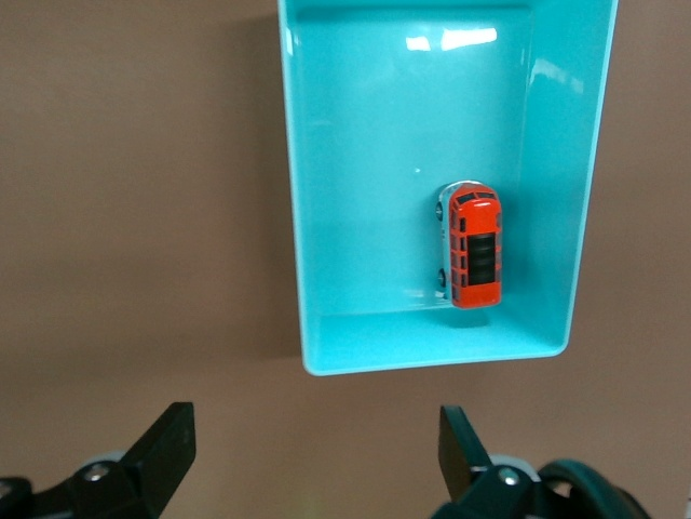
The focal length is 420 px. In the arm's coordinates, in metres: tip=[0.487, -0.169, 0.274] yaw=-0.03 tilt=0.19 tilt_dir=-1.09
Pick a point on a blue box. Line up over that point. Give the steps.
Blue box: at (414, 97)
Going straight down, the gripper lands at: (309, 246)
Gap right in the image ≈ 0.105 m
Gap up in the image ≈ 0.142 m
Image right, in the arm's axes = (cos(yaw), sin(yaw)) = (cos(-0.03), sin(-0.03)) = (1.000, -0.030)
Image up, in the arm's axes = (-sin(yaw), cos(yaw)) = (0.030, 1.000)
Move = gap right · image right + gap up · image up = 0.105 · (1.000, -0.030) + 0.142 · (0.030, 1.000) = (0.109, 0.139) m
New position = tip + move = (0.487, -0.169) + (0.109, 0.139) = (0.596, -0.030) m
Distance to move = √(0.109² + 0.139²) = 0.177 m
Lined up before moving (within 0.02 m)? 0.177 ≥ 0.02, so no
